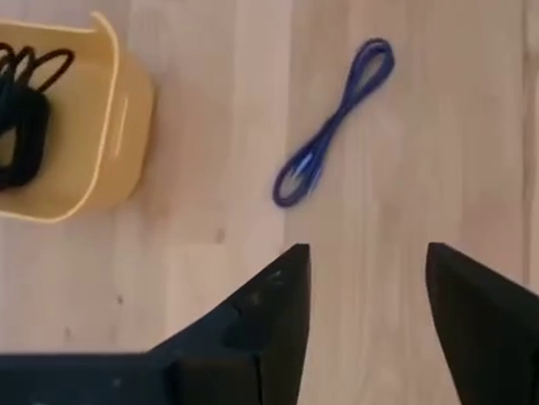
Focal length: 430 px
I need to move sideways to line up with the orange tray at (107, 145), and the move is 16 cm left.
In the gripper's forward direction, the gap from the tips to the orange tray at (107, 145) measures 18 cm.
